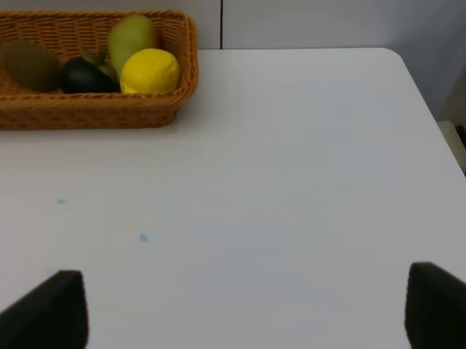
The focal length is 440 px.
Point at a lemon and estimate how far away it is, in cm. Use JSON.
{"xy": [151, 70], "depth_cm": 50.7}
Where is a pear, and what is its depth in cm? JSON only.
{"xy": [133, 35], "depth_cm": 54.5}
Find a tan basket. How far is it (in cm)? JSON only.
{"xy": [67, 33], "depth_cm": 60.9}
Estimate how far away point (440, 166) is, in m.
0.515
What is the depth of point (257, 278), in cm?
40.7
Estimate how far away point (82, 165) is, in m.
0.499
